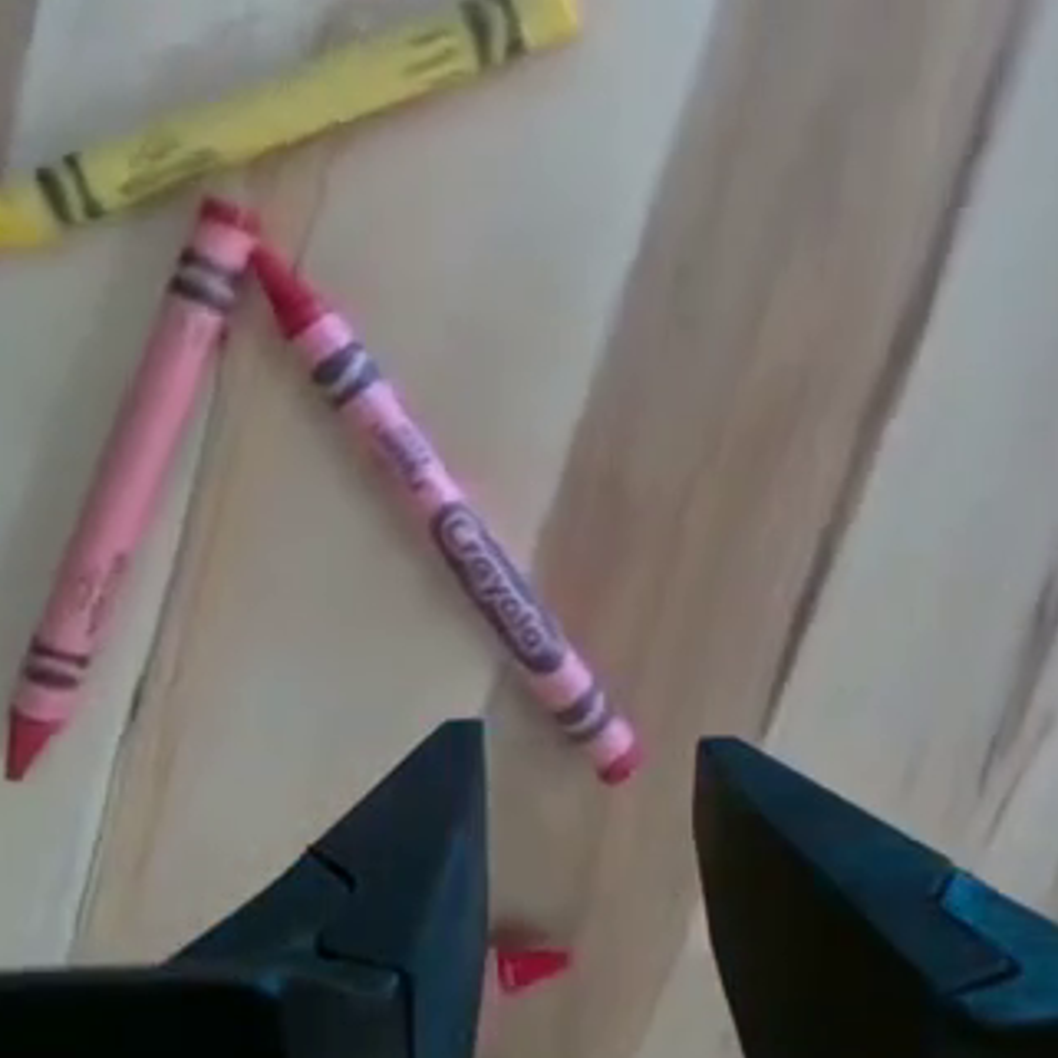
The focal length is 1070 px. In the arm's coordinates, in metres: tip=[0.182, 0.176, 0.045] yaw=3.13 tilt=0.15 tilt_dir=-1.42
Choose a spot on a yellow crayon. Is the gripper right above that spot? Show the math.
Yellow crayon: pixel (436, 51)
Spot straight below the gripper: (592, 637)
Offset right in the picture ≈ -0.023 m
Offset up in the picture ≈ 0.083 m
Picture right, in the arm's axes = (cos(yaw), sin(yaw)) = (cos(3.13), sin(3.13)) = (-1.000, 0.012)
Picture up, in the arm's axes = (-sin(yaw), cos(yaw)) = (-0.012, -1.000)
Move = offset right × picture right + offset up × picture up = -0.023 × (-1.000, 0.012) + 0.083 × (-0.012, -1.000) = (0.022, -0.083) m
Goal = tip + move = (0.182, 0.176) + (0.022, -0.083) = (0.204, 0.093) m
Distance to move = √(0.022² + (-0.083)²) = 0.086 m
Lined up (within 0.02 m)? 0.086 ≥ 0.02, so no
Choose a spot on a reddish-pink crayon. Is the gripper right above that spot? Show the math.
Reddish-pink crayon: pixel (354, 387)
Spot straight below the gripper: (592, 637)
Offset right in the picture ≈ -0.035 m
Offset up in the picture ≈ 0.039 m
Picture right, in the arm's axes = (cos(yaw), sin(yaw)) = (cos(3.13), sin(3.13)) = (-1.000, 0.012)
Picture up, in the arm's axes = (-sin(yaw), cos(yaw)) = (-0.012, -1.000)
Move = offset right × picture right + offset up × picture up = -0.035 × (-1.000, 0.012) + 0.039 × (-0.012, -1.000) = (0.035, -0.039) m
Goal = tip + move = (0.182, 0.176) + (0.035, -0.039) = (0.217, 0.137) m
Distance to move = √(0.035² + (-0.039)²) = 0.052 m
Lined up (within 0.02 m)? 0.052 ≥ 0.02, so no
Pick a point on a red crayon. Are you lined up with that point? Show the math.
Red crayon: pixel (143, 443)
Spot straight below the gripper: (592, 637)
Offset right in the picture ≈ -0.065 m
Offset up in the picture ≈ 0.030 m
Picture right, in the arm's axes = (cos(yaw), sin(yaw)) = (cos(3.13), sin(3.13)) = (-1.000, 0.012)
Picture up, in the arm's axes = (-sin(yaw), cos(yaw)) = (-0.012, -1.000)
Move = offset right × picture right + offset up × picture up = -0.065 × (-1.000, 0.012) + 0.030 × (-0.012, -1.000) = (0.065, -0.031) m
Goal = tip + move = (0.182, 0.176) + (0.065, -0.031) = (0.247, 0.145) m
Distance to move = √(0.065² + (-0.031)²) = 0.072 m
Lined up (within 0.02 m)? 0.072 ≥ 0.02, so no
